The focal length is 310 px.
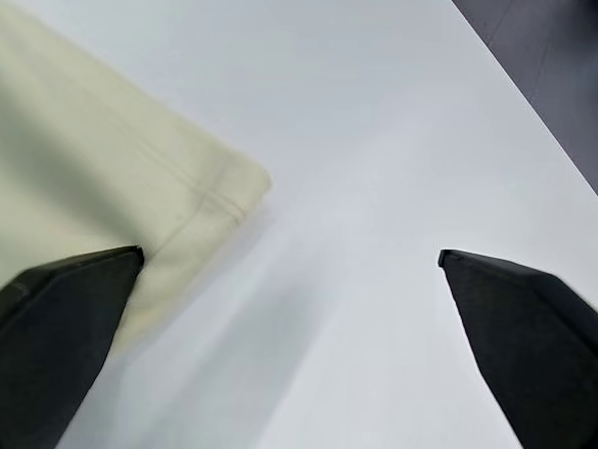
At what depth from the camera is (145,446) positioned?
3.33 inches

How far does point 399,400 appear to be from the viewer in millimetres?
131

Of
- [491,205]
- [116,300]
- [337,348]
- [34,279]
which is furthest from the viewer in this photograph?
[491,205]

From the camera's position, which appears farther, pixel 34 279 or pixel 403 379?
pixel 403 379

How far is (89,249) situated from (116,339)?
0.092 feet

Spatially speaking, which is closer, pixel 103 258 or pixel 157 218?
pixel 103 258

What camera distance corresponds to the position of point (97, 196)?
3.75 inches

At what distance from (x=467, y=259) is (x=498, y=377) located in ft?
0.100

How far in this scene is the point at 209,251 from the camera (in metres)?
0.106

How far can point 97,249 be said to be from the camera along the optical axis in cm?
9.3

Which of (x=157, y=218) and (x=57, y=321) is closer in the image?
(x=57, y=321)

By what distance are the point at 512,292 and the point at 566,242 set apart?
0.233 m

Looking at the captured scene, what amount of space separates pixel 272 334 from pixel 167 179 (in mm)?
67

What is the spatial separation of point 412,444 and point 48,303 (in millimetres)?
139

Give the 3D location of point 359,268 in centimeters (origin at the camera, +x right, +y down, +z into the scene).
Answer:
(2.8, 2.1, 14.5)

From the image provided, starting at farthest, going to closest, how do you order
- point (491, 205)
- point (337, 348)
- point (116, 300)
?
point (491, 205) → point (337, 348) → point (116, 300)

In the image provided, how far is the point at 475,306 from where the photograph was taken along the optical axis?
0.082 meters

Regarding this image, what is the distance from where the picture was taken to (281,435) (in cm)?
10.4

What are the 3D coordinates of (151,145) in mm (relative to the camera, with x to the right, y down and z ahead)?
(-51, -27, 108)

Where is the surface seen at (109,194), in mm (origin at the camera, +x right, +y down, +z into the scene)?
(-59, -9, 96)

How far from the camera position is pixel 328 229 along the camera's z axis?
0.144 metres

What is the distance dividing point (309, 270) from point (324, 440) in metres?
0.063

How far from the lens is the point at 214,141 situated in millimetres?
121
